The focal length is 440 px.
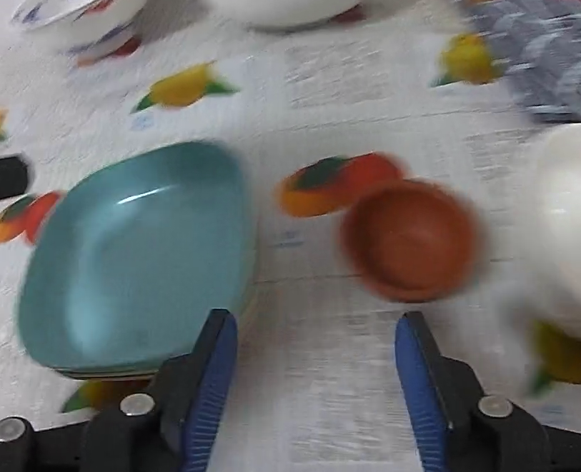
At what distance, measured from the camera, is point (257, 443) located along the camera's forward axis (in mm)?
193

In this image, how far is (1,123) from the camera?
393mm

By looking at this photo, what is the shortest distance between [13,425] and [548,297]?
7.61 inches

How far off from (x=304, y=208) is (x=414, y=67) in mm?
165

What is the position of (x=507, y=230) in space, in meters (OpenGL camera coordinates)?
(0.127, 0.002, -0.236)

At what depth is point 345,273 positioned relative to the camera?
0.782ft

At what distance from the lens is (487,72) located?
317mm

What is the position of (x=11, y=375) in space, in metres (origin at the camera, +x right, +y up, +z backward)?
(-0.177, -0.090, -0.228)

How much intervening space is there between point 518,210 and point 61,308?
24.9 cm

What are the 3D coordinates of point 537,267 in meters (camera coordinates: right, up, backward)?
(0.103, -0.014, -0.164)

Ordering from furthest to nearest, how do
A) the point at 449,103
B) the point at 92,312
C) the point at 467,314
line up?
the point at 449,103 → the point at 92,312 → the point at 467,314

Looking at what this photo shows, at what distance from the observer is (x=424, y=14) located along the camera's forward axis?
0.382 metres

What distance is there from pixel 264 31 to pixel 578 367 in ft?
1.257

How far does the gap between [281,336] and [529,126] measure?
0.733 feet

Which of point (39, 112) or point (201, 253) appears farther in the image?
point (39, 112)

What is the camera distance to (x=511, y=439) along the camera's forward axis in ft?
0.217

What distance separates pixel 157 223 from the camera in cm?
26.2

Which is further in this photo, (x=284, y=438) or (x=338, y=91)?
(x=338, y=91)

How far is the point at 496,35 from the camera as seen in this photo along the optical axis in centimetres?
30.2

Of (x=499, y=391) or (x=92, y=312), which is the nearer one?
(x=499, y=391)

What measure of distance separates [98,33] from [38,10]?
0.134m

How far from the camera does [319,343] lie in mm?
218

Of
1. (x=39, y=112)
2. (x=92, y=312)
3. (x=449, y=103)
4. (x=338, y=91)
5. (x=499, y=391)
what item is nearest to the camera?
(x=499, y=391)
